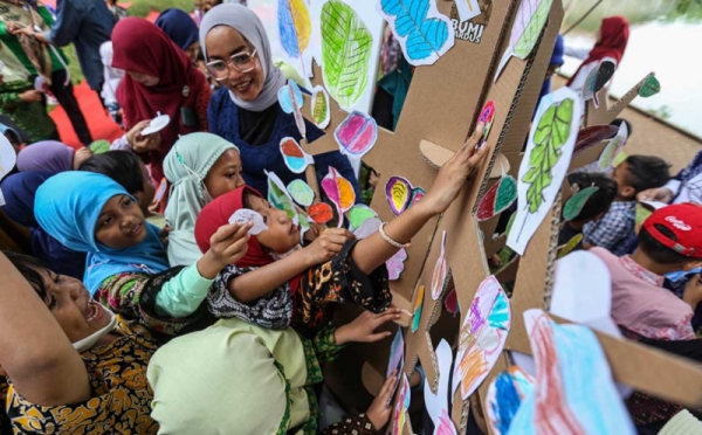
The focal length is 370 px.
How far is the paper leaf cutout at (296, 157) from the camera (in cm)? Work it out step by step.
Endpoints: (279, 142), (306, 168)
Physical span ≈ 10.6 cm
Span in the image = √((306 − 279)² + (168 − 142)²) = 37 px
Depth = focal length × physical span ÷ span in the image = 370 × 10.6 ÷ 37 = 106.0 cm
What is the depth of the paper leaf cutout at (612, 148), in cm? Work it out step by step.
Endpoints: (628, 123), (599, 169)
Physical span ≈ 12.2 cm
Span in the image = √((628 − 599)² + (169 − 123)²) = 54 px
Depth = focal length × physical span ÷ span in the image = 370 × 12.2 ÷ 54 = 83.6 cm
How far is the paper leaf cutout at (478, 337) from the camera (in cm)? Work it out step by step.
Endpoints: (499, 282), (453, 395)
Physical span ≈ 13.8 cm
Span in the image = √((499 − 453)² + (395 − 282)²) = 122 px
Depth = focal length × physical span ÷ span in the image = 370 × 13.8 ÷ 122 = 41.9 cm
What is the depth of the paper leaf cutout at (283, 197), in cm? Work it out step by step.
Endpoints: (267, 170), (297, 225)
Physical span ≈ 19.0 cm
Span in the image = √((297 − 267)² + (225 − 170)²) = 63 px
Depth = focal length × physical span ÷ span in the image = 370 × 19.0 ÷ 63 = 111.6 cm
